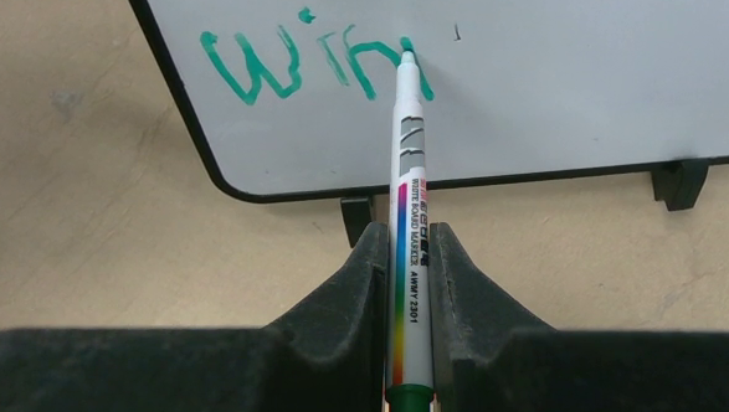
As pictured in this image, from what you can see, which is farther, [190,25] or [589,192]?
[589,192]

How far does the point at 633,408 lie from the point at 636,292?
10.65 inches

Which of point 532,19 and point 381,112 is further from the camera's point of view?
point 381,112

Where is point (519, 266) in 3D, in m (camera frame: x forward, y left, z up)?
(0.275, -0.080, -0.031)

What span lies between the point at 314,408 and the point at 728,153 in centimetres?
25.9

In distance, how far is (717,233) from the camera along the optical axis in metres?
0.27

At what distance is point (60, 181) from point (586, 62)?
0.877 ft

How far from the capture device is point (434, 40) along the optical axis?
0.19 meters

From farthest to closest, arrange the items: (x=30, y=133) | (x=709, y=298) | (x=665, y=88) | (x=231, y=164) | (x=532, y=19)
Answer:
(x=30, y=133) → (x=709, y=298) → (x=231, y=164) → (x=665, y=88) → (x=532, y=19)

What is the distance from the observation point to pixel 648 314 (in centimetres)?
26.8

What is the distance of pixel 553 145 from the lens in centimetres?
23.3

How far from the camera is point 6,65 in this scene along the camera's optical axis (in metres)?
0.30

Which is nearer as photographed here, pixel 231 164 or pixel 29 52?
pixel 231 164

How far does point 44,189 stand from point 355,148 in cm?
17.7

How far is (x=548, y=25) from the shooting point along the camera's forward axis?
18.7 centimetres

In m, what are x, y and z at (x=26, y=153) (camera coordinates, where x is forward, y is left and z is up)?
(0.300, 0.178, 0.028)

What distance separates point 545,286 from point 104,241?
0.23 meters

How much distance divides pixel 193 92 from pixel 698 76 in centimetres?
20.1

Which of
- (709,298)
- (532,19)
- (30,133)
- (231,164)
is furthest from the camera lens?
(30,133)

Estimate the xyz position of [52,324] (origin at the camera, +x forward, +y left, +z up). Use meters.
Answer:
(0.294, 0.159, -0.060)

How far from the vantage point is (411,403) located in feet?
0.35

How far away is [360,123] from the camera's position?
0.736 feet

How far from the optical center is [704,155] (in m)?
0.24
